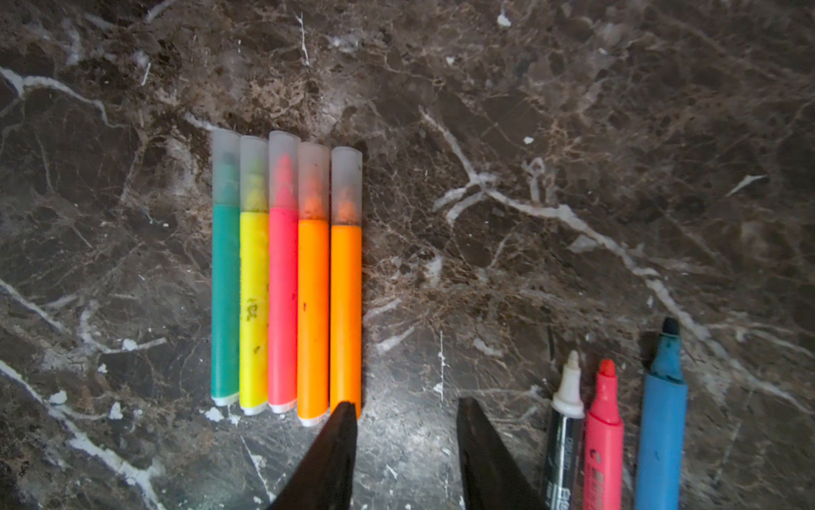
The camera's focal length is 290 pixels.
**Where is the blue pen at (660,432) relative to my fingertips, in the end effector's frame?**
right: 11.6 centimeters; down: 3.9 centimeters; forward: 2.1 centimeters

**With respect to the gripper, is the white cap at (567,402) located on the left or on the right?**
right

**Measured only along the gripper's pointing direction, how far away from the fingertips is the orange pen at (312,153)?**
roughly 8.5 centimeters

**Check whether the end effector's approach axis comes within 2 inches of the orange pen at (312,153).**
no

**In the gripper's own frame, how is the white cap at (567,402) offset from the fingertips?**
right: 7.5 centimeters; down: 3.1 centimeters; forward: 2.9 centimeters

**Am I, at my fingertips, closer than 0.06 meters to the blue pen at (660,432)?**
no

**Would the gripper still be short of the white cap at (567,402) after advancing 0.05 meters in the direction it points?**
no

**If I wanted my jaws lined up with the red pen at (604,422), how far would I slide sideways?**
right: 9.1 centimeters

